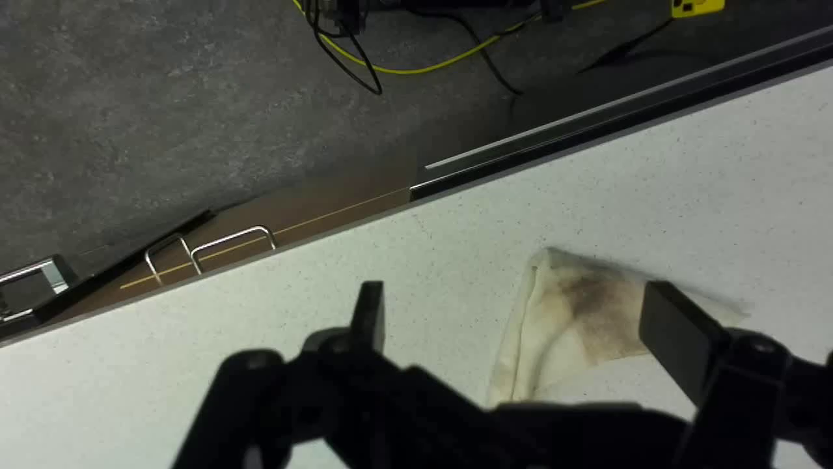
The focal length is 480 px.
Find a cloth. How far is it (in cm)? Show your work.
Pixel: (571, 331)
Edges: (508, 322), (623, 356)
Apparent size = sqrt((623 - 508)**2 + (356 - 322)**2) = 120 px
Physical size ~ 11.3 cm
Distance from the camera = focal length * physical size / apparent size = 480 * 11.3 / 120 = 45.2 cm
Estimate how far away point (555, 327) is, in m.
0.456
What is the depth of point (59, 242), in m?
1.518
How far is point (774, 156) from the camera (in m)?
0.426
